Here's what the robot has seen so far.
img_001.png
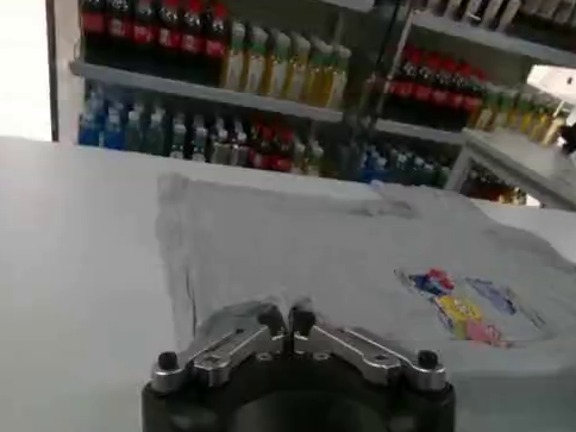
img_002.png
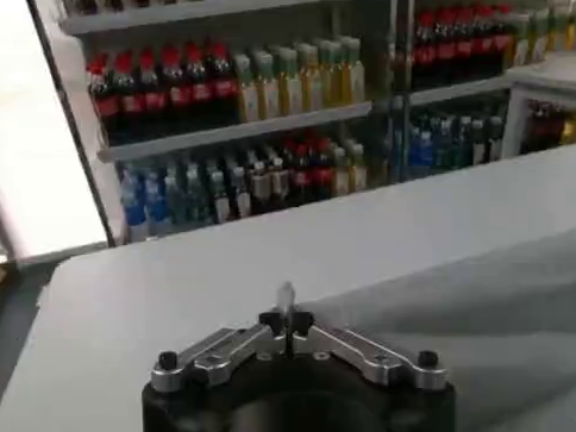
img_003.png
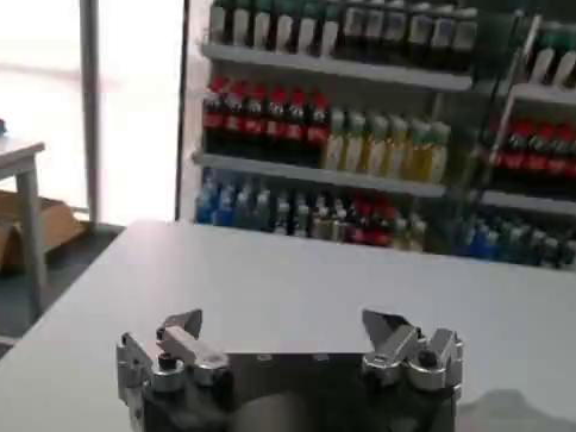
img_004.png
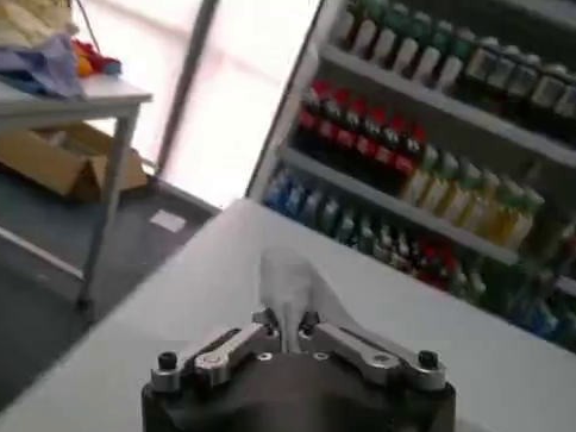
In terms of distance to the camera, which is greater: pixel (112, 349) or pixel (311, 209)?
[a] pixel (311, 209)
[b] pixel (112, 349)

a

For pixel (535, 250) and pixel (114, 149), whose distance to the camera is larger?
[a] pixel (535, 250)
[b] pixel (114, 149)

a

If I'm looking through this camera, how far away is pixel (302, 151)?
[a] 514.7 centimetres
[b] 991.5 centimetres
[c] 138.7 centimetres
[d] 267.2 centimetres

c

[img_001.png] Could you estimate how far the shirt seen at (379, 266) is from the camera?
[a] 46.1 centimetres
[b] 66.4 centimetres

a

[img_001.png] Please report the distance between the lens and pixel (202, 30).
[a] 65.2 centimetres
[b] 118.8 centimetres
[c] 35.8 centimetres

b

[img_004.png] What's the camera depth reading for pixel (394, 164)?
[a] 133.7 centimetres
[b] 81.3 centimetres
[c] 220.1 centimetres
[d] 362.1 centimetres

a

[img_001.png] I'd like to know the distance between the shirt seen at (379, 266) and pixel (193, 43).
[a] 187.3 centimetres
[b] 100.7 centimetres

b

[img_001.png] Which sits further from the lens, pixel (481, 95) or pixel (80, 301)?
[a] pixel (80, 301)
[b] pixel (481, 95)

b

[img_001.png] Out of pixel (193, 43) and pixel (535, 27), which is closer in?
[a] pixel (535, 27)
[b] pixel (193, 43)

b

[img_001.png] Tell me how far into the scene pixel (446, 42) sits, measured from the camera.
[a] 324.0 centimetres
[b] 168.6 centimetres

b

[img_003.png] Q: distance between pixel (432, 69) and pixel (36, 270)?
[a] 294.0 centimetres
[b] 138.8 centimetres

b

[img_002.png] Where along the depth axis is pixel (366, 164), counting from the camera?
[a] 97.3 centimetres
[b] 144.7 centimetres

b

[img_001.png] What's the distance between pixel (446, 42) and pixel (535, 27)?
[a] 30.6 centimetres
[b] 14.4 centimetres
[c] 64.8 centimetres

a

